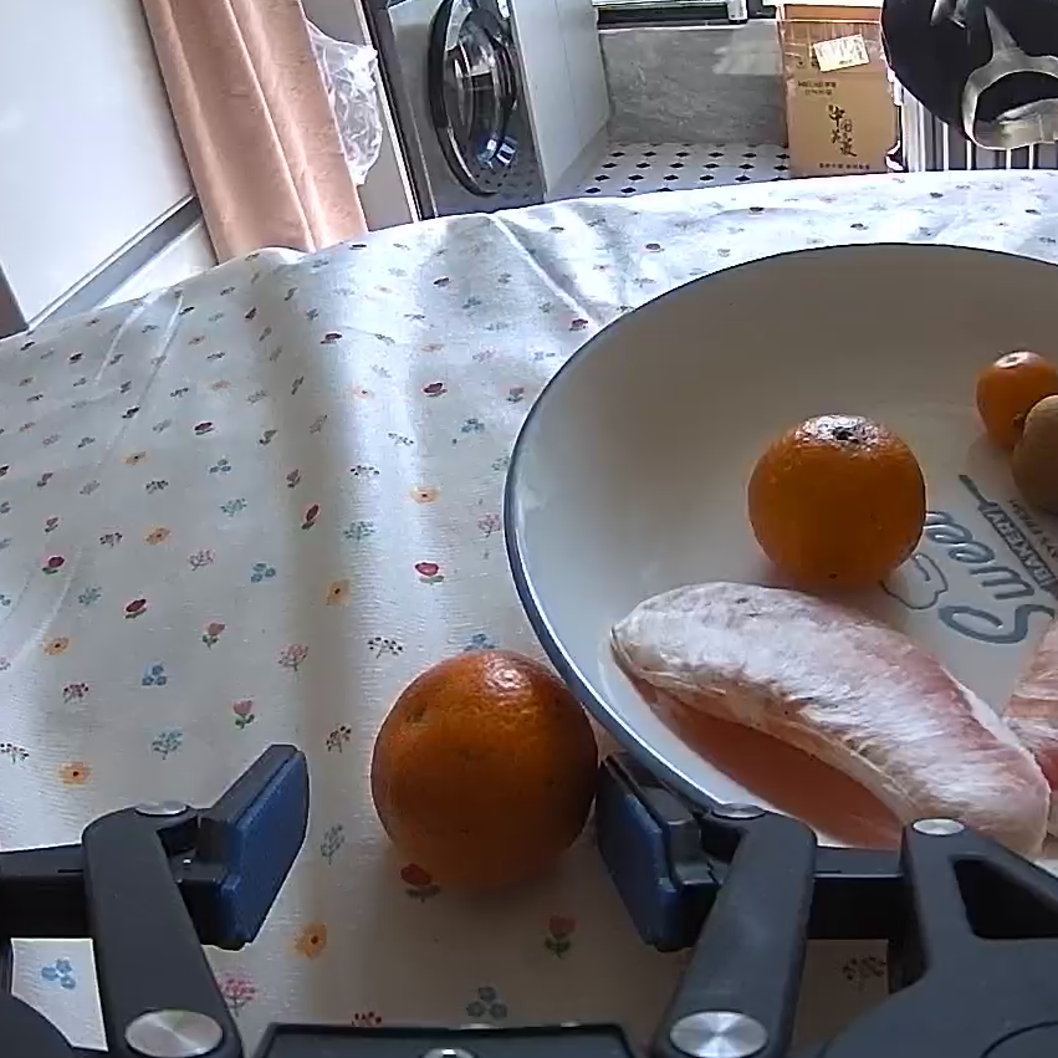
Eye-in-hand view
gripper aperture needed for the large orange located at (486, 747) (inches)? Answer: 1.6 in
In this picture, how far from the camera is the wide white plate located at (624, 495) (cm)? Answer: Roughly 20.9 cm from the viewpoint.
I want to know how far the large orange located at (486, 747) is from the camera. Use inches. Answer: Estimated at 5.9 in.
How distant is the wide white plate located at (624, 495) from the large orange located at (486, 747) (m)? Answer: roughly 0.082 m
